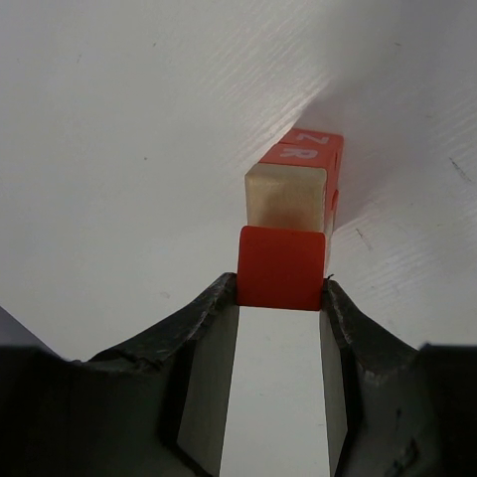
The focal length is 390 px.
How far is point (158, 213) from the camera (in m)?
0.255
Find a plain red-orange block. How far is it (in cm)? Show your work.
Position in the image: (281, 268)
Edge pixels: (238, 265), (322, 272)
Size in the image = √((322 - 238)² + (272 - 265)²) = 84 px
Actual size ≈ 2.9 cm
Depth = focal length × actual size / size in the image = 390 × 2.9 / 84 = 13.5 cm
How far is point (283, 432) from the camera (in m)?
0.343
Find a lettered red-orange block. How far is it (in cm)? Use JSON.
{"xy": [302, 148], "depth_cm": 17.4}
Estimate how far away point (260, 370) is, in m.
0.309
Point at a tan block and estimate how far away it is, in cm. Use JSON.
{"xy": [287, 197], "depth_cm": 14.4}
